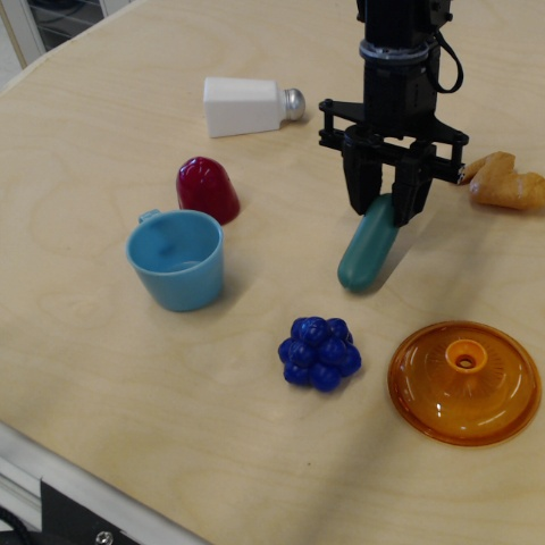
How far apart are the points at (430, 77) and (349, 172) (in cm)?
7.7
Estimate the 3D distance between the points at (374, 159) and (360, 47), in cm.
7.3
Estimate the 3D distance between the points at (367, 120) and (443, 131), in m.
0.046
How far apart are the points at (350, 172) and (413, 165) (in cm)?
4.8
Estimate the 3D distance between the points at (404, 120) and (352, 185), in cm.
6.0
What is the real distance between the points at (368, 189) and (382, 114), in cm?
6.2
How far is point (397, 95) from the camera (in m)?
0.397
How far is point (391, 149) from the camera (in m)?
0.429
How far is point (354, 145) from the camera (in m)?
0.431
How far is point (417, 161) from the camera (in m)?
0.410
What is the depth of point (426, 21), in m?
0.377
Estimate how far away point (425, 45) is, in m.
0.396
